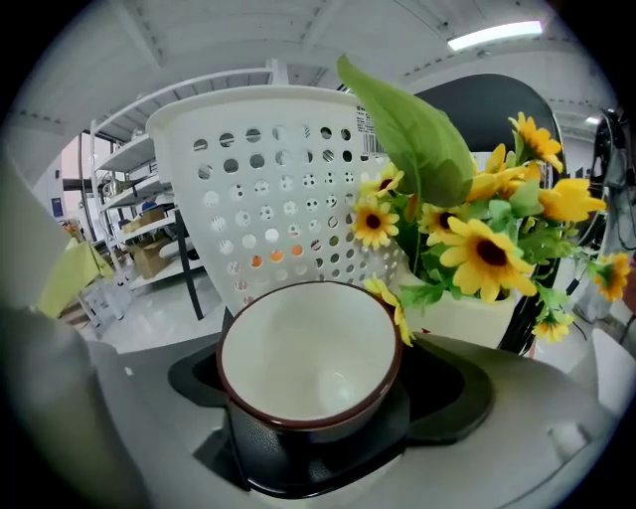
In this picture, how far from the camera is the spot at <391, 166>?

Depth: 9.2 cm.

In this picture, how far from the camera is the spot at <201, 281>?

Depth: 121.0 cm.

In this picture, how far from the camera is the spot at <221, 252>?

Depth: 9.0 cm.

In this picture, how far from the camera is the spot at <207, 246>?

Depth: 8.5 cm.

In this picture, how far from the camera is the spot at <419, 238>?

Depth: 9.4 cm.

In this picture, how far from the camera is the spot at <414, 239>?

Depth: 10.0 cm.

